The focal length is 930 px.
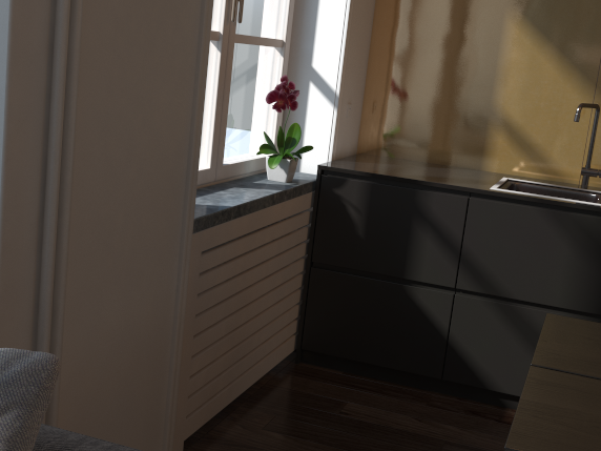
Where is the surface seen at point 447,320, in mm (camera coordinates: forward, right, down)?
(3849, 605, 391)

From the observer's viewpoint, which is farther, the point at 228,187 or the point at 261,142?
the point at 261,142

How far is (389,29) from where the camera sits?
446 centimetres

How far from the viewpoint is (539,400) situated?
78.7 inches

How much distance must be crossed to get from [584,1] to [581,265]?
4.18ft

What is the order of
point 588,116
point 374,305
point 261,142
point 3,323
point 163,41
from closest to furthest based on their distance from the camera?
point 3,323 < point 163,41 < point 374,305 < point 588,116 < point 261,142

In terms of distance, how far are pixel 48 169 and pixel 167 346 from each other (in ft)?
3.12

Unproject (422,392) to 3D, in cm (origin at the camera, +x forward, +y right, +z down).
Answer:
(392, 52, 71)

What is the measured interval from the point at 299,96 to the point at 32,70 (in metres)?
2.30

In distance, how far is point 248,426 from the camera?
3368 millimetres

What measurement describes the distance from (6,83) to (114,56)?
0.42m

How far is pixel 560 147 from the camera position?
14.1ft

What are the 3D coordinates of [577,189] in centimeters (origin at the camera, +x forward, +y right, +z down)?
(410, 121, -16)

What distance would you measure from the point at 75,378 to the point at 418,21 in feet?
8.95

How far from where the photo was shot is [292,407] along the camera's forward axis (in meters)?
3.59

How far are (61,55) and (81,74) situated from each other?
15cm

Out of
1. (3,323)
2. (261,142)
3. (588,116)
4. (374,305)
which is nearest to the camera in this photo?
(3,323)

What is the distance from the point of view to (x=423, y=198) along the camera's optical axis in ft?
12.5

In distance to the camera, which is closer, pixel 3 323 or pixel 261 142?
pixel 3 323

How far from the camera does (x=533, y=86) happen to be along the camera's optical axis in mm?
4289

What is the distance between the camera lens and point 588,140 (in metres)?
4.24

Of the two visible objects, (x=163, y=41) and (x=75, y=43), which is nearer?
(x=75, y=43)

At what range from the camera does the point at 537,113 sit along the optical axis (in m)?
4.30
